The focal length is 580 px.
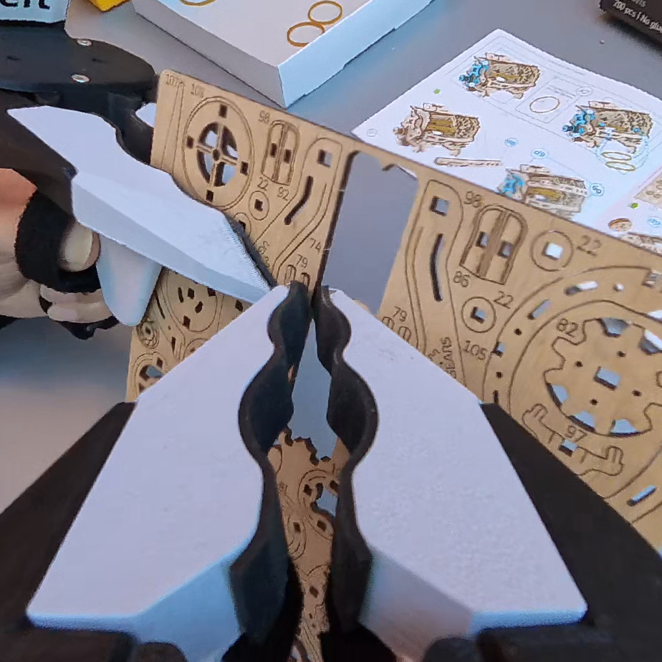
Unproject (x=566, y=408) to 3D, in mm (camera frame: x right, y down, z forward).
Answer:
(48, 16, 118)

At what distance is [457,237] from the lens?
0.124 meters

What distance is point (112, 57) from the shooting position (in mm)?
226

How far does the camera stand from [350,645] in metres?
0.181

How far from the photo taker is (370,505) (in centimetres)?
7.7

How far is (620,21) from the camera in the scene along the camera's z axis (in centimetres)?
41.1

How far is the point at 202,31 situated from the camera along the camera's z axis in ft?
1.336

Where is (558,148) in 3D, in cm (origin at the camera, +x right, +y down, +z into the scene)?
(13.6, -10.9, 35.4)

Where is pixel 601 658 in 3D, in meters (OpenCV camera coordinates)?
(0.028, 0.034, 0.060)

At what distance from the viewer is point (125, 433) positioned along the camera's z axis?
0.088 m

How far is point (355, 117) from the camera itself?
39.0 cm

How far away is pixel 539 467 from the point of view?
0.084 metres
